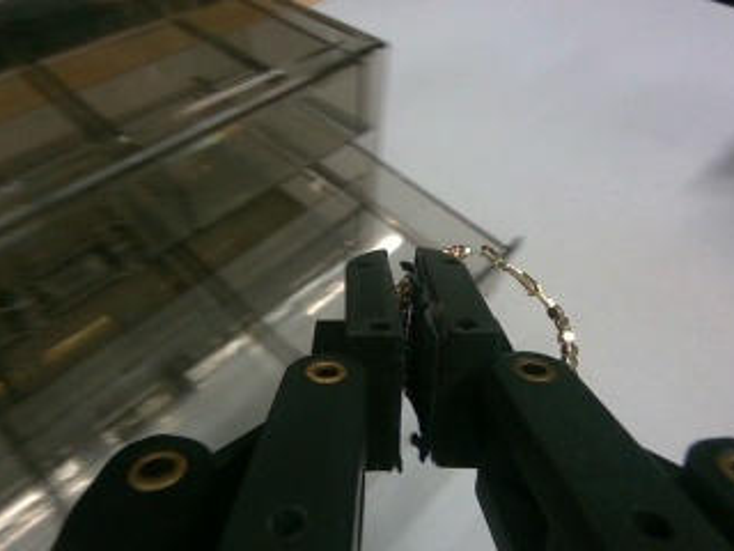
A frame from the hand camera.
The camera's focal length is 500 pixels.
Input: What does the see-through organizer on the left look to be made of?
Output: Clear plastic or acrylic
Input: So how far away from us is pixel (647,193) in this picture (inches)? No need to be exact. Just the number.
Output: 11
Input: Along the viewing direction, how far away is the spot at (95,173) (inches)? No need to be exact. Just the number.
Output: 5
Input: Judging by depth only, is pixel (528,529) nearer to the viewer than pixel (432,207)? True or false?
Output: True.
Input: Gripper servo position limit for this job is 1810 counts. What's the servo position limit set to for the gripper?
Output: 1810 counts
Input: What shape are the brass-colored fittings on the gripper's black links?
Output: Round rings
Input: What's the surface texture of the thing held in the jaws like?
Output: It's bumpy, with small shiny beads strung along it.
